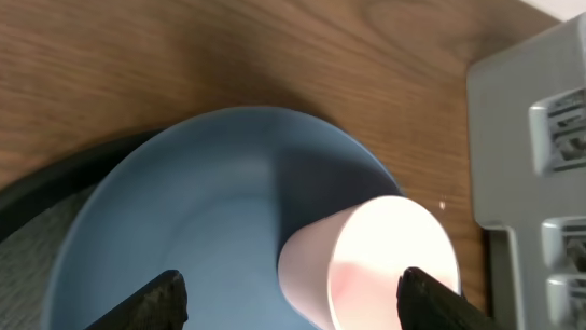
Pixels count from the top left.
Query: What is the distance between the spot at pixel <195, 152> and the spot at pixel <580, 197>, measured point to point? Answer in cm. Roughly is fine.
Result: About 26 centimeters apart.
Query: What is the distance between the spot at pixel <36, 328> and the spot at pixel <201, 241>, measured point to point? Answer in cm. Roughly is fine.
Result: About 9 centimeters apart.
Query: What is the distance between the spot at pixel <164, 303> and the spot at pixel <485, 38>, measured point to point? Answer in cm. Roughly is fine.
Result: About 42 centimeters apart.
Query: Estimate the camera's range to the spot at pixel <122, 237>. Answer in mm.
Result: 177 millimeters or so.
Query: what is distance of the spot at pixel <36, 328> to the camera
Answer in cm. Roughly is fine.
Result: 17 centimeters from the camera.
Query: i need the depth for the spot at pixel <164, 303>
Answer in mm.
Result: The spot at pixel <164, 303> sits about 80 millimeters away.
